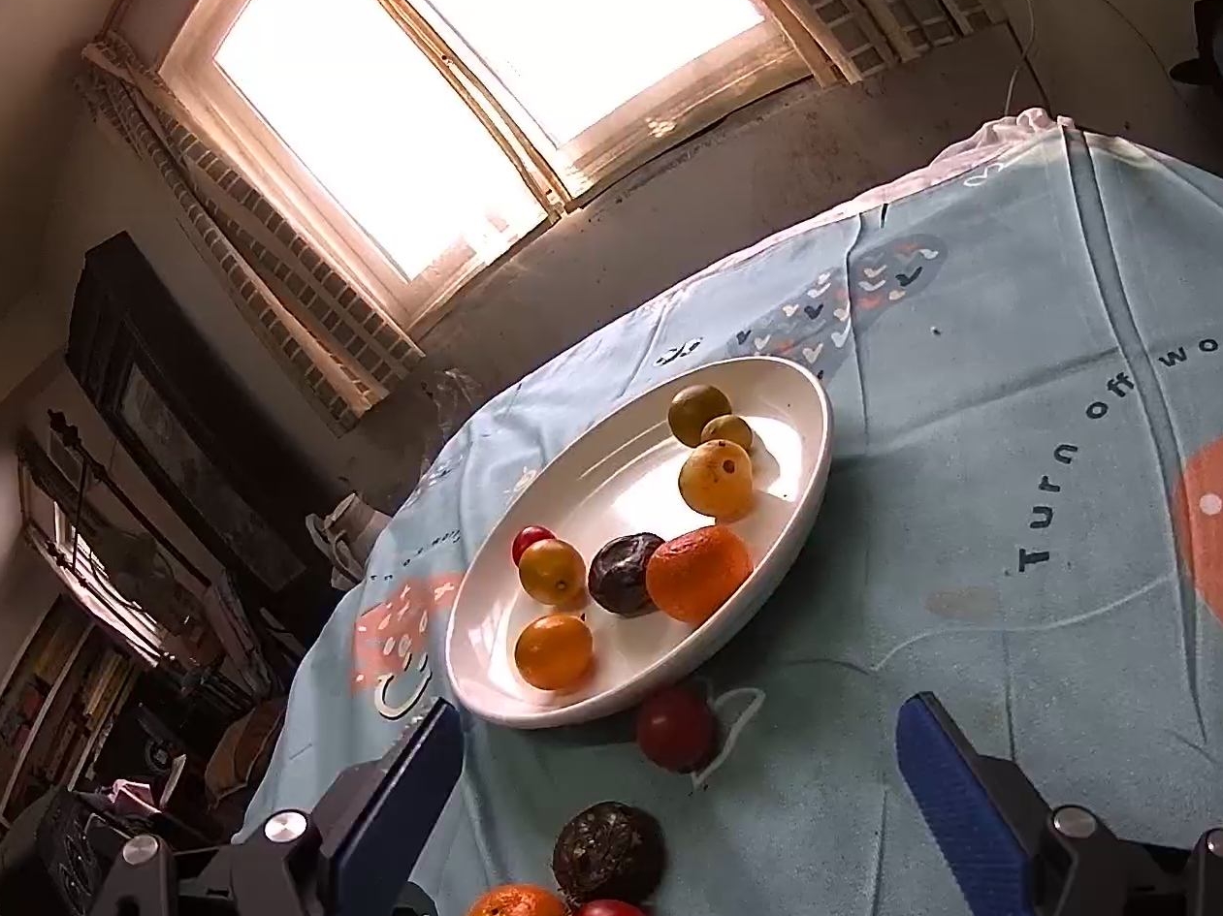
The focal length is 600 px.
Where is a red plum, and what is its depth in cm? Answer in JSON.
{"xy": [676, 728], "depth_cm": 21.1}
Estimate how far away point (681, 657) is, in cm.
21.3
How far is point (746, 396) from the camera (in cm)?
35.5
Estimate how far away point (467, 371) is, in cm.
127.9
